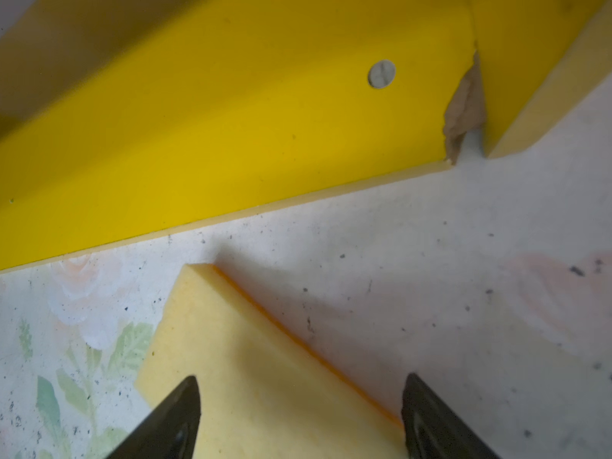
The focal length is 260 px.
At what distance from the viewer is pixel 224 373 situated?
4.22 inches

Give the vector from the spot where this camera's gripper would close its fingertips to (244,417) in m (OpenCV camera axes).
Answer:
(-0.023, 0.017, 0.010)

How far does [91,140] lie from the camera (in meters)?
0.17

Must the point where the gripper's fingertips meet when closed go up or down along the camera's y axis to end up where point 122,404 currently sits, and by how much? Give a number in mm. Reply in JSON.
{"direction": "down", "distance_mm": 53}

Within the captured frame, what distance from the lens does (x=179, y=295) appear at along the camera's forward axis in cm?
12.0

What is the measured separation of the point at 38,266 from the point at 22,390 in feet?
0.35

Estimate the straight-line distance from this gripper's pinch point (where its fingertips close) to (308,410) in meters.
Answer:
0.008

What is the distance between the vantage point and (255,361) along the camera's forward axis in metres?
0.10

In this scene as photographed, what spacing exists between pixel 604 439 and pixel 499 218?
0.07 meters

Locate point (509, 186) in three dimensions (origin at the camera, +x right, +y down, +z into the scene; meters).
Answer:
(0.071, -0.014, 0.092)

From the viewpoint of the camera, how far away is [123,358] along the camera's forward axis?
0.17 m

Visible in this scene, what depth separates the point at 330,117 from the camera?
0.11 m

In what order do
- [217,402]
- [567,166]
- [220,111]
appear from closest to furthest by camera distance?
1. [567,166]
2. [217,402]
3. [220,111]

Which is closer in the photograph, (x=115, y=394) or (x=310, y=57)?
(x=310, y=57)

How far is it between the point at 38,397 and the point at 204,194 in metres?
0.24

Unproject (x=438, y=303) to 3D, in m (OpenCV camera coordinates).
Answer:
(0.050, 0.026, 0.097)

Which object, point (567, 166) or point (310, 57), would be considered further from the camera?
point (310, 57)

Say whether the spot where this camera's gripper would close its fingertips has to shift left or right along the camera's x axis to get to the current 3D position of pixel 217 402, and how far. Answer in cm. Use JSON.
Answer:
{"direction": "left", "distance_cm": 3.6}

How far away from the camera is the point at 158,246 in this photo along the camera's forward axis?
15.8 centimetres

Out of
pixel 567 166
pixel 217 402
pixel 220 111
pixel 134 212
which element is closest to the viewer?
pixel 567 166

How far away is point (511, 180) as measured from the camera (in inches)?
3.60

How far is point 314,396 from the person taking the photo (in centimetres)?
9.1

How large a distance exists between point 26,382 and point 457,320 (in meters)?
0.34

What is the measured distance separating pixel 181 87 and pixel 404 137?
0.391 feet

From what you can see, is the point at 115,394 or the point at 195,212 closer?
the point at 195,212

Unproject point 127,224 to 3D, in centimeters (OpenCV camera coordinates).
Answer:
(-10.7, -0.2, 15.3)

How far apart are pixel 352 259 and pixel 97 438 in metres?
0.22
